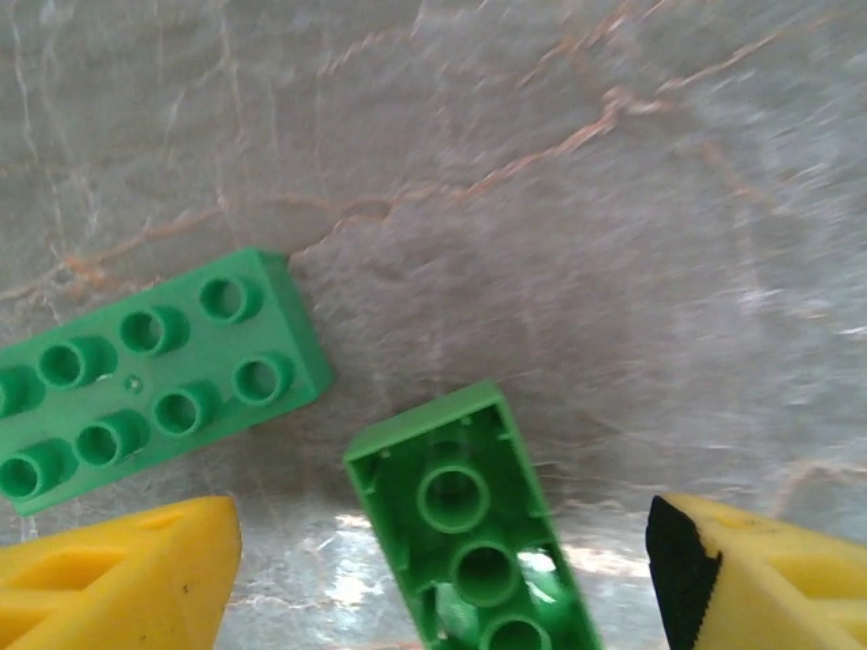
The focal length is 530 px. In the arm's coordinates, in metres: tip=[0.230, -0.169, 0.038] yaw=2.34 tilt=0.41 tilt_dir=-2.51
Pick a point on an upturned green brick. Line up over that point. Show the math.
Upturned green brick: pixel (468, 528)
Where the gripper would land: (432, 511)
Offset right in the image: about 0.007 m
Offset up in the image: about -0.006 m
Image right, in the arm's axes = (cos(yaw), sin(yaw)) = (cos(2.34), sin(2.34)) = (-0.696, 0.718)
Image up, in the arm's axes = (-sin(yaw), cos(yaw)) = (-0.718, -0.696)
Move = offset right * image right + offset up * image up = 0.007 * (-0.696, 0.718) + (-0.006) * (-0.718, -0.696) = (-0.001, 0.009) m
Target = tip + move = (0.230, -0.169) + (-0.001, 0.009) = (0.229, -0.160) m
Length of the move = sqrt((-0.001)^2 + 0.009^2) = 0.009 m
Lined up before moving (within 0.02 m)? 0.009 < 0.02, so yes
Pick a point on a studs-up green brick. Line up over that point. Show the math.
Studs-up green brick: pixel (149, 379)
Where the gripper would land: (432, 511)
Offset right in the image: about -0.053 m
Offset up in the image: about 0.025 m
Image right, in the arm's axes = (cos(yaw), sin(yaw)) = (cos(2.34), sin(2.34)) = (-0.696, 0.718)
Image up, in the arm's axes = (-sin(yaw), cos(yaw)) = (-0.718, -0.696)
Move = offset right * image right + offset up * image up = -0.053 * (-0.696, 0.718) + 0.025 * (-0.718, -0.696) = (0.019, -0.055) m
Target = tip + move = (0.230, -0.169) + (0.019, -0.055) = (0.249, -0.224) m
Length of the move = sqrt(0.019^2 + (-0.055)^2) = 0.058 m
Lined up before moving (within 0.02 m)? 0.058 >= 0.02, so no
